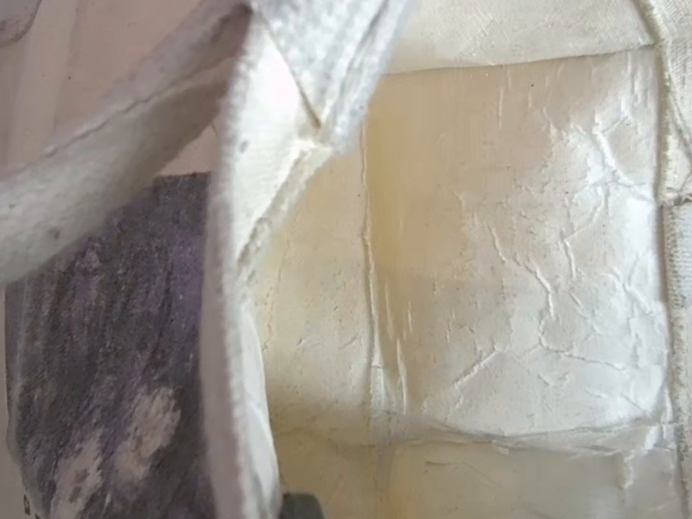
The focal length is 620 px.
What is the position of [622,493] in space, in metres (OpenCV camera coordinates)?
(0.112, 0.089, 0.289)

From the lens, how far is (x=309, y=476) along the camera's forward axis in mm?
303

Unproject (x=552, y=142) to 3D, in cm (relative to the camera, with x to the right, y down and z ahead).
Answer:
(8.1, -4.6, 26.2)

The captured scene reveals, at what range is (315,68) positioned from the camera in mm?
76

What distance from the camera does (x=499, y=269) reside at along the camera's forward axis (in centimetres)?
29.1

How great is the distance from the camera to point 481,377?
30.6cm

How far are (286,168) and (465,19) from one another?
174mm

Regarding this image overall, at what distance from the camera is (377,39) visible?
0.261 ft

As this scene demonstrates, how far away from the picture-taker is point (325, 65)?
76 millimetres

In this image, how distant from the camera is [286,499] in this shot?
0.09 metres

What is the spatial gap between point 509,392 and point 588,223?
8.2cm

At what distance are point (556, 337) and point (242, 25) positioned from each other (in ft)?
0.81

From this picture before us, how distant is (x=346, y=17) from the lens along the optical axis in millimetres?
75

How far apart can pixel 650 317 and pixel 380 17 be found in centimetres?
23.3

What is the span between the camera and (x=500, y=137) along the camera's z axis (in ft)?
0.90

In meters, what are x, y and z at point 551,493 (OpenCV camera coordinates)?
(0.086, 0.093, 0.297)
